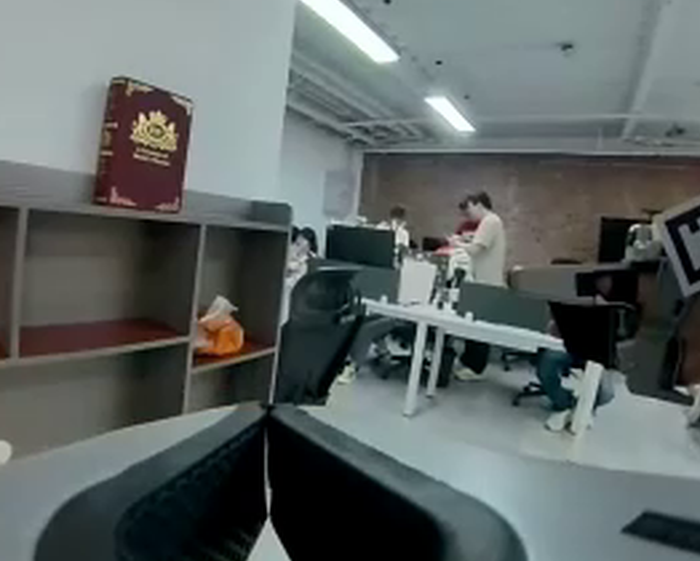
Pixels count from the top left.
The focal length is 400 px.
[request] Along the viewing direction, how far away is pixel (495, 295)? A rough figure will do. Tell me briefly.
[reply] Roughly 2.8 metres.
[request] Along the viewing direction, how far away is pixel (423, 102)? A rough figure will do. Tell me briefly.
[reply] Roughly 4.4 metres.
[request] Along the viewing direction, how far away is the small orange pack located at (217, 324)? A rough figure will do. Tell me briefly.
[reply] Roughly 0.8 metres.
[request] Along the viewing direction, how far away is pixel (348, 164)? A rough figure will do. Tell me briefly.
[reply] Roughly 5.0 metres.
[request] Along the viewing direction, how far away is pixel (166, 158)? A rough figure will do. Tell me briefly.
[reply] Roughly 0.6 metres.
